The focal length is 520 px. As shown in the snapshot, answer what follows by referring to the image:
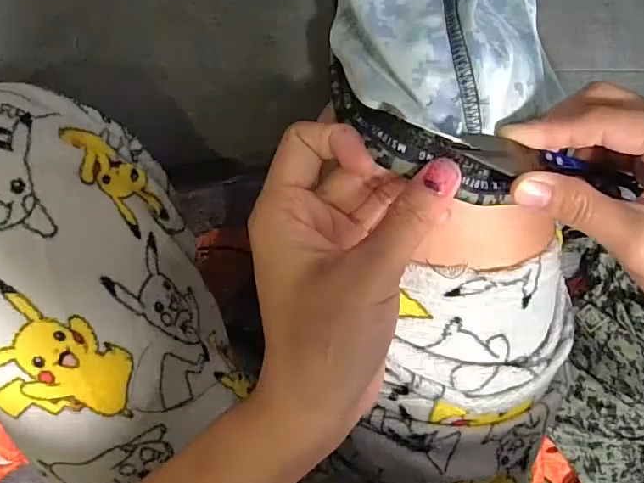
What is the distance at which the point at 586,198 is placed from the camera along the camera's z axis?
0.580ft

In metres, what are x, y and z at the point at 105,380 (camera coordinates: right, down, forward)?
(-0.103, 0.066, 0.227)

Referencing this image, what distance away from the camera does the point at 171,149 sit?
295 millimetres

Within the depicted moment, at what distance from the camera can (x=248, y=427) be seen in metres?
0.18

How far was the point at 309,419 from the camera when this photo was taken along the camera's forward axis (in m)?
0.18

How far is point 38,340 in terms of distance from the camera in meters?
0.20

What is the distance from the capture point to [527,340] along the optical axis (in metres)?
0.25

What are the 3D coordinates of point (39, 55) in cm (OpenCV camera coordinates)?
(-15.6, -11.0, 25.1)

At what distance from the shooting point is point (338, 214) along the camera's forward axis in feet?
0.69

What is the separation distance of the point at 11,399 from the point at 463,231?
0.23 metres

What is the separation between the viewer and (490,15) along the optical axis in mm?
216

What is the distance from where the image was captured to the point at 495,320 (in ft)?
0.79

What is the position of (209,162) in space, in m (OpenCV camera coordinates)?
(-0.067, -0.048, 0.307)
